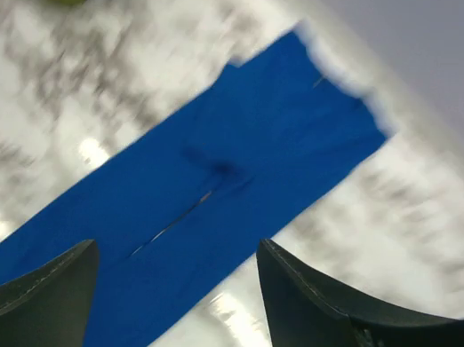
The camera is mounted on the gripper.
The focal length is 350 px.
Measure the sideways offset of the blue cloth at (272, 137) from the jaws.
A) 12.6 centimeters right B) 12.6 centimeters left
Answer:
A)
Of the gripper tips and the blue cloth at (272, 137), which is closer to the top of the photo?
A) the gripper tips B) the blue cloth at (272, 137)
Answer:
B)
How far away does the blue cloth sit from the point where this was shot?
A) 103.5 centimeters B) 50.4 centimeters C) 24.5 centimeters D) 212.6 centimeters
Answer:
B)
